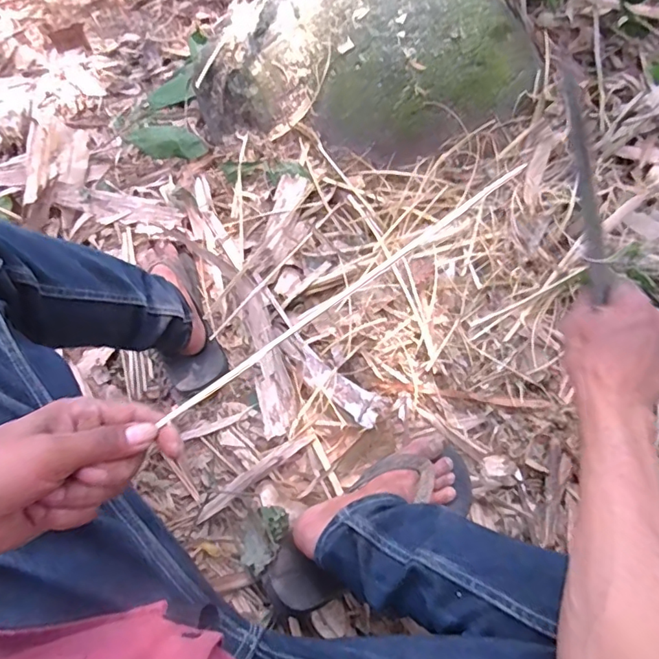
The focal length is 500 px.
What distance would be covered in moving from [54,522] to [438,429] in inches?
17.97

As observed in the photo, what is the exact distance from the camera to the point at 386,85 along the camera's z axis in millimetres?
735

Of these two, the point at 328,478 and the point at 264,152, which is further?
the point at 264,152

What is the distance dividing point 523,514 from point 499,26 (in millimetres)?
691

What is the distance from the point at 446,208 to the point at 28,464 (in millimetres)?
668

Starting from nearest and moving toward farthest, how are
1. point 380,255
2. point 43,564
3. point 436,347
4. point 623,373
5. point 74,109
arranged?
1. point 43,564
2. point 623,373
3. point 436,347
4. point 380,255
5. point 74,109

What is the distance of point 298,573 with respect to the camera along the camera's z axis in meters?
0.535

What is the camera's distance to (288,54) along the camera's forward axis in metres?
0.776

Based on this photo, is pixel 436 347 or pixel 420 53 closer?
pixel 436 347

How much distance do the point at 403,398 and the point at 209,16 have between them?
1.211 metres

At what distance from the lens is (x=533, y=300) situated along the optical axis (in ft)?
2.261

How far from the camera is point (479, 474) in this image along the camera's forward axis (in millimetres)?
610

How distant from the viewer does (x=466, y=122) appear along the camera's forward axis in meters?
0.749

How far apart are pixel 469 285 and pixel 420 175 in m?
0.189

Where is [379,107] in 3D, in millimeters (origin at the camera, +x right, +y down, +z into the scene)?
(75, -330, 747)

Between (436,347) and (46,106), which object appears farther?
(46,106)

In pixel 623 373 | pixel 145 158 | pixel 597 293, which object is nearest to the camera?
pixel 623 373

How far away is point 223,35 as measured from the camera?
0.833 meters

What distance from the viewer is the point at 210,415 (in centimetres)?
68.9

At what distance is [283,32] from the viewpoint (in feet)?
2.541

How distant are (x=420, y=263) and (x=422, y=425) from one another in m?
0.228

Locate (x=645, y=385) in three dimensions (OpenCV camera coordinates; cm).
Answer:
(22.7, 4.0, 36.1)

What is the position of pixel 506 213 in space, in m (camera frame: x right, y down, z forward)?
(0.260, -0.171, 0.740)
